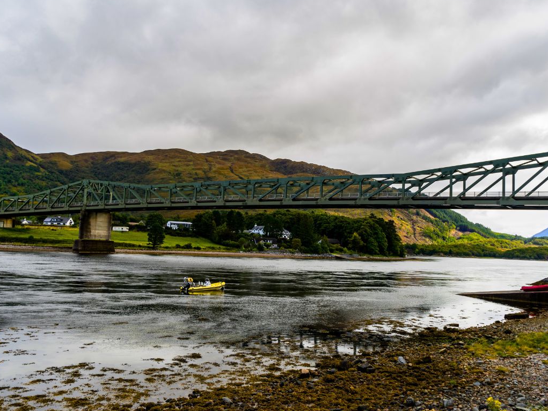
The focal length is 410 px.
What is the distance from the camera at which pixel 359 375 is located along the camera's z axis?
16028 mm

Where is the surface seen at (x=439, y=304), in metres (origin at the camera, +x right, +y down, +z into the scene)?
(16.56, 9.91, 40.59)

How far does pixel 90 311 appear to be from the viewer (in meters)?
30.8

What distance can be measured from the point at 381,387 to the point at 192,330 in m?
13.7

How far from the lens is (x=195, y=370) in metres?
16.8

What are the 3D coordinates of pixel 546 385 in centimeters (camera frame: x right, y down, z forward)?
(938, 620, 1384)

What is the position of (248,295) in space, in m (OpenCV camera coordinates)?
(-2.66, 9.43, 43.42)

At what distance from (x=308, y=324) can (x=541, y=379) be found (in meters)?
15.2

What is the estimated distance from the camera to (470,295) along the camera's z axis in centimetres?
4902

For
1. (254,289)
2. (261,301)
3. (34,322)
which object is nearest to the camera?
(34,322)

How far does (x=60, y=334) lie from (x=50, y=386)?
8.90 meters

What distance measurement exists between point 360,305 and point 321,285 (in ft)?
64.4

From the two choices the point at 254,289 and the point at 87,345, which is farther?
the point at 254,289

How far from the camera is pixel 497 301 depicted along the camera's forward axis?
4472cm

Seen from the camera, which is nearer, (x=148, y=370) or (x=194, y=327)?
(x=148, y=370)

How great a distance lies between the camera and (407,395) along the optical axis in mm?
13530

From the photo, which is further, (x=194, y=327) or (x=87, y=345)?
(x=194, y=327)

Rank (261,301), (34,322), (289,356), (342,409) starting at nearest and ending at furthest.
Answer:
1. (342,409)
2. (289,356)
3. (34,322)
4. (261,301)

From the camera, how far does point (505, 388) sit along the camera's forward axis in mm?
13738

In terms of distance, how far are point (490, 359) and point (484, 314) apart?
18.8 meters

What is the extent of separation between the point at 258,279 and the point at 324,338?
41.2 metres

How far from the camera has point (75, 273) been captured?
6203cm

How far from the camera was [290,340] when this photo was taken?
73.7ft
